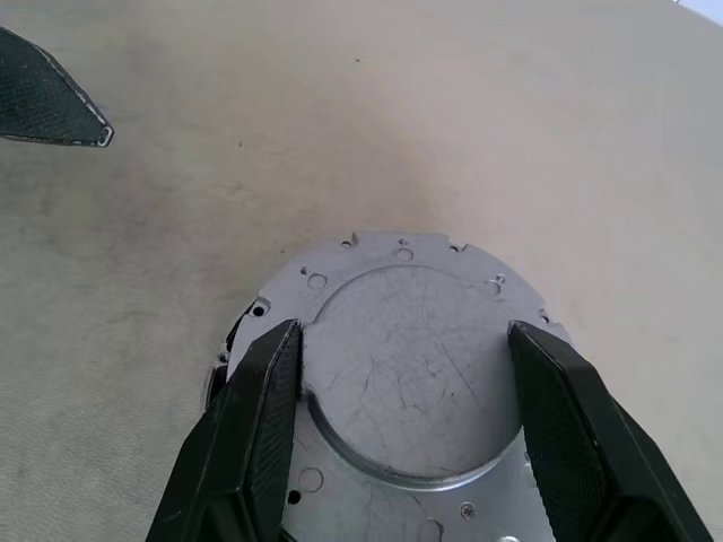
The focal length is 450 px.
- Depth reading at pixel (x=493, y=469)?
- Roughly 0.092 metres
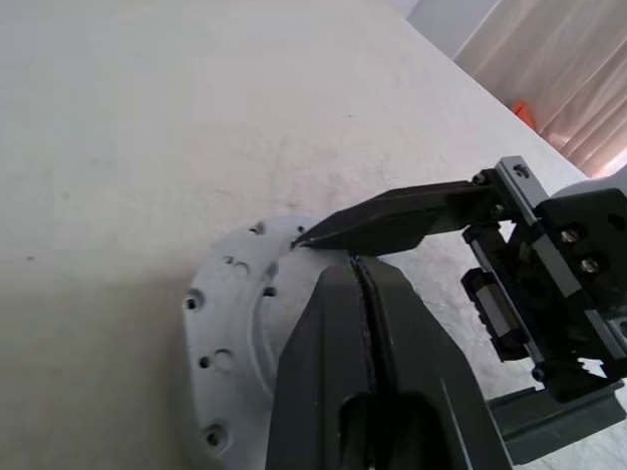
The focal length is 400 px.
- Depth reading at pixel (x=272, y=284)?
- Roughly 0.110 metres
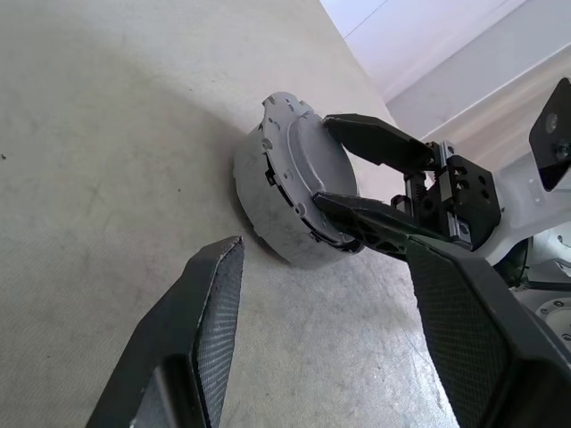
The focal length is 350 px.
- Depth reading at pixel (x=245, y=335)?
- Roughly 0.144 metres
